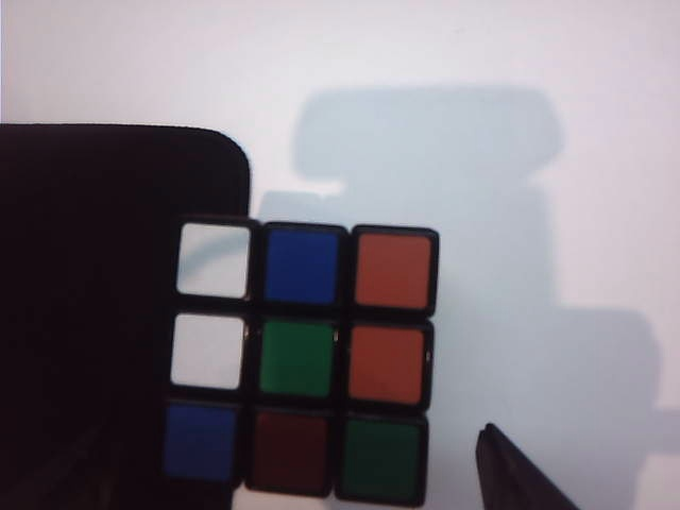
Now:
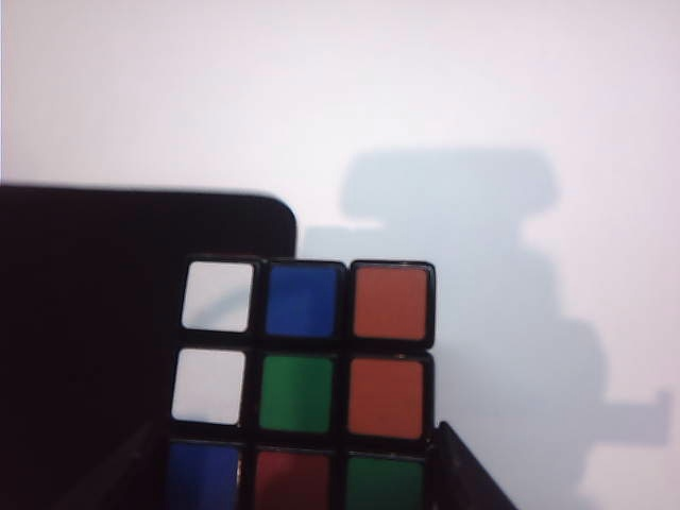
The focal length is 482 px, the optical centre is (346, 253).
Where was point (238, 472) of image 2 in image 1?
moved
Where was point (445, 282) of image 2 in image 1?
hidden
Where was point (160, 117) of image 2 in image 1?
[73, 38]
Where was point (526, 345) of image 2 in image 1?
[530, 317]
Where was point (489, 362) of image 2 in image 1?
[486, 338]
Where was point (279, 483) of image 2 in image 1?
moved
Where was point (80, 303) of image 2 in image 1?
out of view
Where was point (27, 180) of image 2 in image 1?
out of view
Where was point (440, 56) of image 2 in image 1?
out of view
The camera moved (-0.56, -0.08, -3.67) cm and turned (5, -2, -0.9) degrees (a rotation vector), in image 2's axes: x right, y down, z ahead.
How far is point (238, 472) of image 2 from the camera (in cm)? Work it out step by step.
Same point in image 1: it moved, so can't triangulate
Depth: about 9.4 cm
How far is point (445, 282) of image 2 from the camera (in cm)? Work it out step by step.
Same point in image 1: hidden, so can't triangulate
Depth: about 19.3 cm
